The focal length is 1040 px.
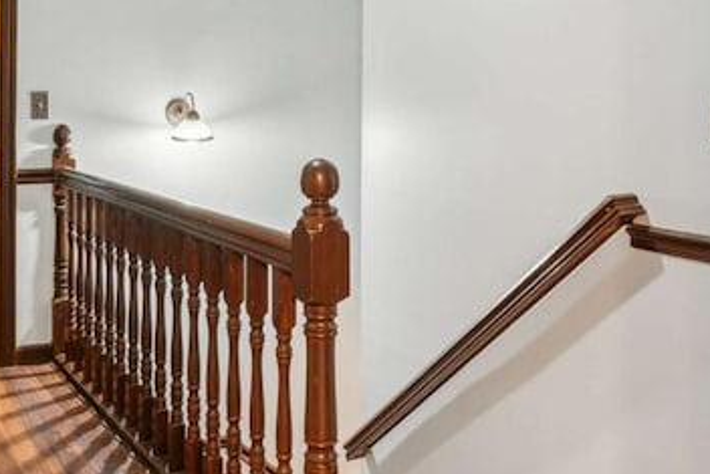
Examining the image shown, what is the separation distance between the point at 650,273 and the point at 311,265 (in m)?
0.94

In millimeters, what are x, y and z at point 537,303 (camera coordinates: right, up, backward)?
(497, -181, -2843)

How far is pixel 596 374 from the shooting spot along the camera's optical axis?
2691mm

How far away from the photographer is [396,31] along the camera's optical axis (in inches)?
142

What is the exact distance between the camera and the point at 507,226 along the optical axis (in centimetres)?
308

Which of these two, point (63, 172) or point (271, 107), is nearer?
point (63, 172)

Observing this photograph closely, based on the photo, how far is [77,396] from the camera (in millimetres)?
3878

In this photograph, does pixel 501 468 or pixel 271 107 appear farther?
pixel 271 107

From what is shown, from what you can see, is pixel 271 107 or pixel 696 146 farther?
pixel 271 107

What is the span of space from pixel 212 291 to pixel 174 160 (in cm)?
231

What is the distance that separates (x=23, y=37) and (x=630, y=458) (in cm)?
304

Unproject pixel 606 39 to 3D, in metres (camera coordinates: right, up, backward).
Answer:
(0.63, 0.50, -2.62)

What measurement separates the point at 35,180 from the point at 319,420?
2.74m

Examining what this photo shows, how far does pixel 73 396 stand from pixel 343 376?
1928 mm

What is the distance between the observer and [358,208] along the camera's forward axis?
5465 millimetres

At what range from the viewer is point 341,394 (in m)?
5.54

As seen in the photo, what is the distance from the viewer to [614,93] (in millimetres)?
2601

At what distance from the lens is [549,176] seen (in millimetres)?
2867

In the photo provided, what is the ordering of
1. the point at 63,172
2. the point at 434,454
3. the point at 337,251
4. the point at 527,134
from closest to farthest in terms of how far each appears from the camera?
the point at 337,251 < the point at 527,134 < the point at 434,454 < the point at 63,172

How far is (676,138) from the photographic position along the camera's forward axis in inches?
95.1

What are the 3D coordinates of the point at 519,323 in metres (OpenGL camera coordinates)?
(0.47, -0.25, -3.00)

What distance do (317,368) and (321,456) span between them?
18cm

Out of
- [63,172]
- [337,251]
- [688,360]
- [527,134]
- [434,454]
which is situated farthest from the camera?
[63,172]
